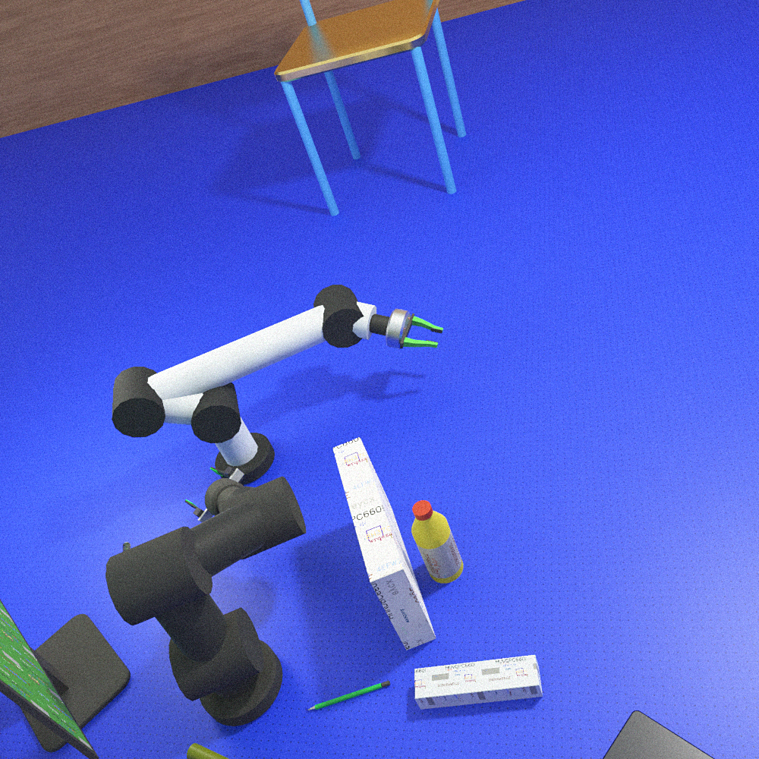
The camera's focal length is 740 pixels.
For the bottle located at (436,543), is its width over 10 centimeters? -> No.
